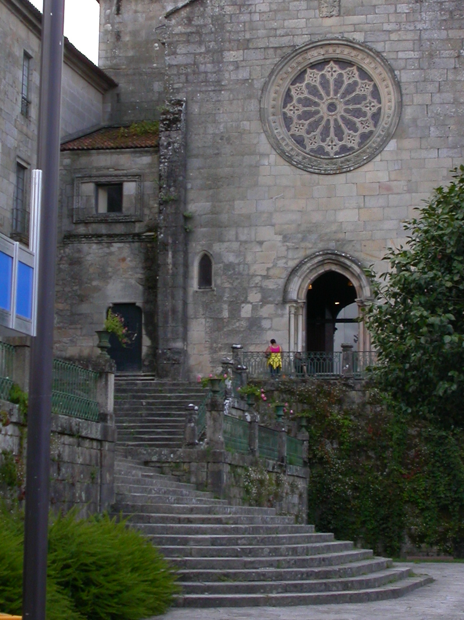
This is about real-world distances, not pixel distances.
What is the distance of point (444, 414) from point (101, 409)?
8.76m

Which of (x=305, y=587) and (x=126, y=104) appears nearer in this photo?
(x=305, y=587)

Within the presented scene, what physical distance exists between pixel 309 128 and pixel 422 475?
9.71 metres

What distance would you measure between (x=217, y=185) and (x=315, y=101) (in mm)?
3493

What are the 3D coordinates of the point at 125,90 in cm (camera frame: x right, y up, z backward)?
(-337, 693, -3789)

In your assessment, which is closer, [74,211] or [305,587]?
[305,587]

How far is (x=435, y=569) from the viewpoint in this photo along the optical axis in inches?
997

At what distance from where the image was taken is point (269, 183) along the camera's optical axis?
106 feet

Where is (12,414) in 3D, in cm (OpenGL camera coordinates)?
(-295, -140, -1630)

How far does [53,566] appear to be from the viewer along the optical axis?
13.1m

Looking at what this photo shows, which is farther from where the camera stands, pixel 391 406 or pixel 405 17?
pixel 405 17

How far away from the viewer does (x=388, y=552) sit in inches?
1127

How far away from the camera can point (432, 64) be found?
31619mm

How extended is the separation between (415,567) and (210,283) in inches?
387

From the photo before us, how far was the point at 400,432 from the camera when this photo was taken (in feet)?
96.4

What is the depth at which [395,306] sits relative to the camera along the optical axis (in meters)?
12.8

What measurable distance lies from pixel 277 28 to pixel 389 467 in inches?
478

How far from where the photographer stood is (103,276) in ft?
108

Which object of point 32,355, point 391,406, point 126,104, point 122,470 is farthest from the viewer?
point 126,104

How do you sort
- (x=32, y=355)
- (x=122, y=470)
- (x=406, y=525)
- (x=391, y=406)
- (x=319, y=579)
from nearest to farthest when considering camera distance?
(x=32, y=355) < (x=391, y=406) < (x=319, y=579) < (x=122, y=470) < (x=406, y=525)

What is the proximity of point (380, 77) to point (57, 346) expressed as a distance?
11380mm

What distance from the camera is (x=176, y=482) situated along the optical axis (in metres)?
22.0

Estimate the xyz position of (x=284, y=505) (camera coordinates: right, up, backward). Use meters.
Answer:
(1.12, -4.20, -26.33)
